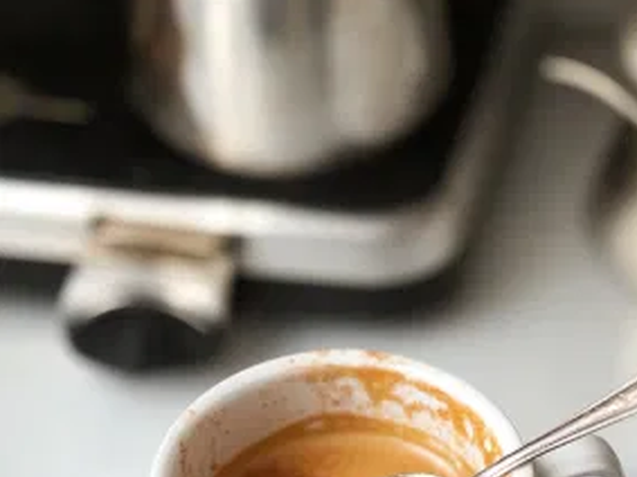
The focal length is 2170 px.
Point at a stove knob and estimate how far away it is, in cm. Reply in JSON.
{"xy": [149, 313], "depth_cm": 59.1}
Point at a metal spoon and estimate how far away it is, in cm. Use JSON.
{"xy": [557, 437], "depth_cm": 48.3}
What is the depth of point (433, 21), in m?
0.59
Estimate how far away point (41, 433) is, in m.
0.59
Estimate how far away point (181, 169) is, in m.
0.60
